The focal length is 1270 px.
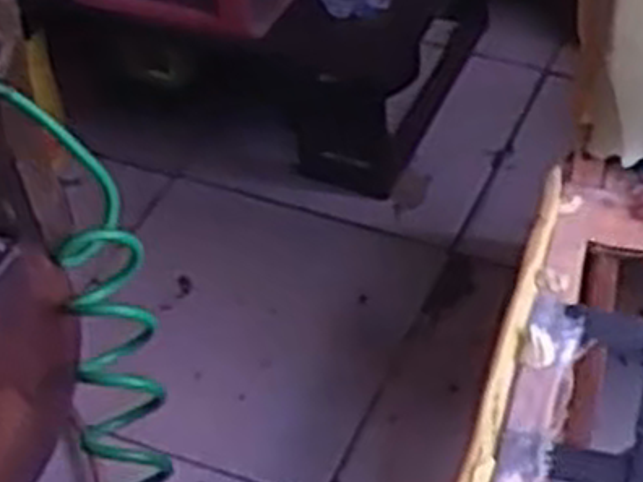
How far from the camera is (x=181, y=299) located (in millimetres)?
1145

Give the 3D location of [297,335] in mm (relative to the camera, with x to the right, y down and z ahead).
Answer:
(-20, 82, 1122)

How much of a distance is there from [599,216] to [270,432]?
0.371m

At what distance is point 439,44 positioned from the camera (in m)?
1.398

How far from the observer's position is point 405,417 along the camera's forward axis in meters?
1.059

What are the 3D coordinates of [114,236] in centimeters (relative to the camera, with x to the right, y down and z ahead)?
(-13.4, -0.4, 85.0)

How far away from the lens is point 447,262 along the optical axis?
117.5 centimetres

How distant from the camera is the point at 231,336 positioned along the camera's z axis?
111.2 centimetres

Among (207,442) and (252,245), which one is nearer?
(207,442)

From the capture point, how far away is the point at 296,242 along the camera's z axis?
47.08 inches

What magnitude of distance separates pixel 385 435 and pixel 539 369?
341 millimetres

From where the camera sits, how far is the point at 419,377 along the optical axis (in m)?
1.090

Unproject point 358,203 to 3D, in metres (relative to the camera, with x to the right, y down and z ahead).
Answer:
(0.036, -0.036, 1.235)

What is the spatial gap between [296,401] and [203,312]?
0.124m

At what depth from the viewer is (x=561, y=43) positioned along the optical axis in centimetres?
138.2

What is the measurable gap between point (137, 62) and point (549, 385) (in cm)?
55.6

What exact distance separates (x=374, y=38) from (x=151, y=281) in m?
0.295

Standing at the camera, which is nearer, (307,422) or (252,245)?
(307,422)

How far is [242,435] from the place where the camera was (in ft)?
3.436

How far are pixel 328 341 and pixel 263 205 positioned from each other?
17.8 cm
